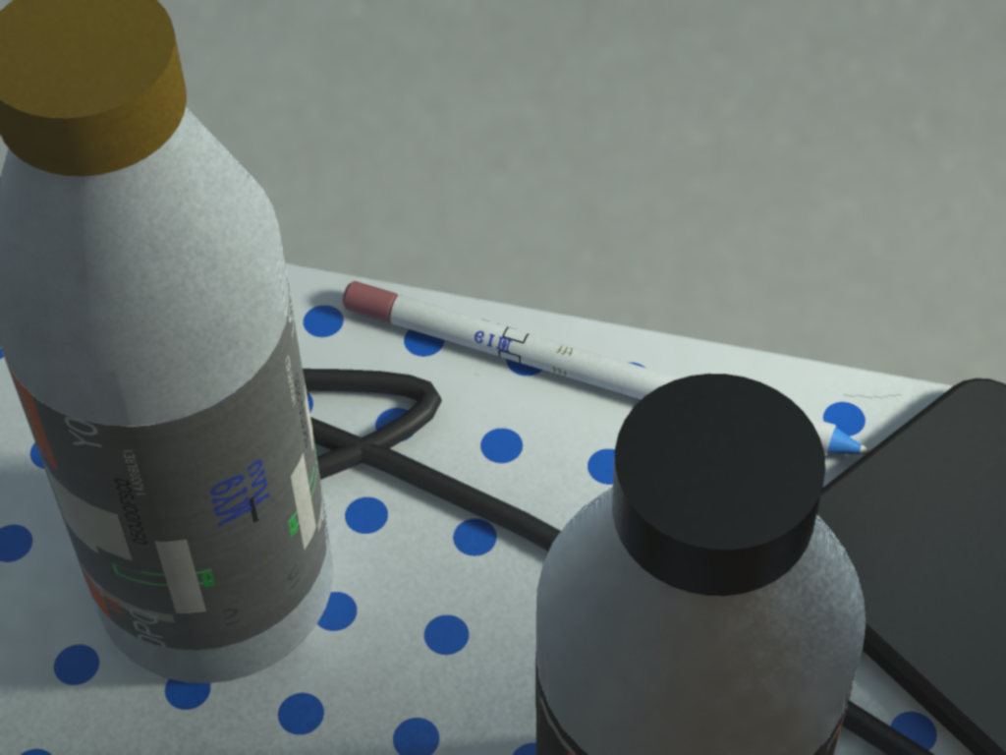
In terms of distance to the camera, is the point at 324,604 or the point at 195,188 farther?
the point at 324,604

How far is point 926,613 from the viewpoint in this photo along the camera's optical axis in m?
0.42

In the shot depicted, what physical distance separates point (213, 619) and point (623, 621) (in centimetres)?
12.7

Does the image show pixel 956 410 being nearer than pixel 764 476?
No

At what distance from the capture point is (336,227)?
1517 mm

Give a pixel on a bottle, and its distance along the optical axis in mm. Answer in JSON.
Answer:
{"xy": [700, 588], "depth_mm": 288}

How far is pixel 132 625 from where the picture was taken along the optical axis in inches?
16.15

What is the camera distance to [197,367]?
33.8 cm

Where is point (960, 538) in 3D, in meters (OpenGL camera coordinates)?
(0.098, -0.034, -0.433)

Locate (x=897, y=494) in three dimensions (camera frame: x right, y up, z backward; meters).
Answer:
(0.086, -0.026, -0.439)

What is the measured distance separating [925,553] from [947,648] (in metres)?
0.02

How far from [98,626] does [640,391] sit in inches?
5.16

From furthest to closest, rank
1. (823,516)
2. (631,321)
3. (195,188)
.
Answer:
1. (631,321)
2. (823,516)
3. (195,188)

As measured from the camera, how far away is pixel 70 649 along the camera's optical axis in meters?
0.43

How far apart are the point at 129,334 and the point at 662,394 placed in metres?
0.09

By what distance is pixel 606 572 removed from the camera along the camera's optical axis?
11.92 inches

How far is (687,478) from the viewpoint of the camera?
0.937ft

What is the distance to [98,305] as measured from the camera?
32.6 cm
